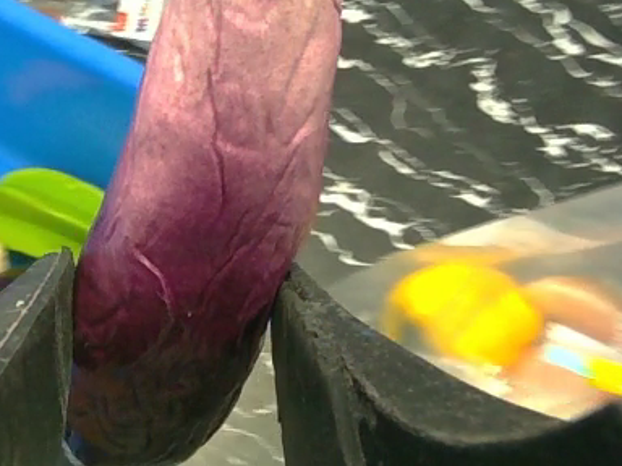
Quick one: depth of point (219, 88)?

10.4 centimetres

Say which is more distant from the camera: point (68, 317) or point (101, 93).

point (101, 93)

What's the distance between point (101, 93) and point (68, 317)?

28.0 centimetres

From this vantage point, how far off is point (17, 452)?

9.2 centimetres

